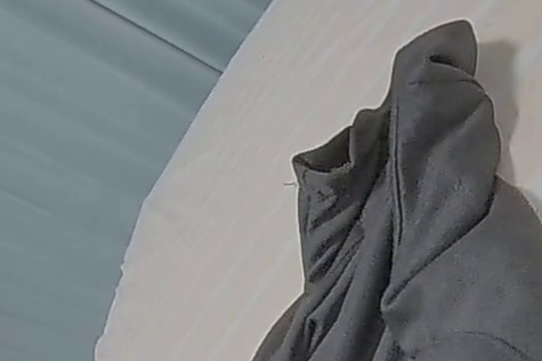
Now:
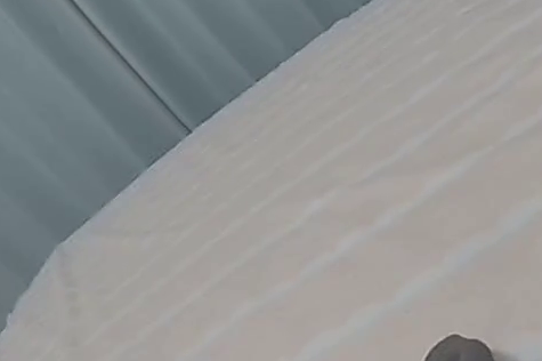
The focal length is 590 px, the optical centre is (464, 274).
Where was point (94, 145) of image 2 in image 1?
[146, 110]
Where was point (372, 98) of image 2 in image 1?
out of view
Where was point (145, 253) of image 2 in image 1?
[219, 152]
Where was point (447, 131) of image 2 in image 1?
out of view
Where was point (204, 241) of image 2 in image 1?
[261, 116]
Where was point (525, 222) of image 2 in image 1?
out of view
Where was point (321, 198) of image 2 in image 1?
[332, 46]
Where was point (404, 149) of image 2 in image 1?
out of view
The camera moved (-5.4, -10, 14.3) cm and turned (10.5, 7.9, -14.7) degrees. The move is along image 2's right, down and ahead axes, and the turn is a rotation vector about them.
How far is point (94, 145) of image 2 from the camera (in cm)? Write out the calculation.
Same point in image 1: (146, 110)
Lens distortion: too large to triangulate
Estimated depth ≈ 130.8 cm
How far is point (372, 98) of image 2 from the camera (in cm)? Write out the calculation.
Same point in image 1: out of view, so can't triangulate
Estimated depth ≈ 51.6 cm
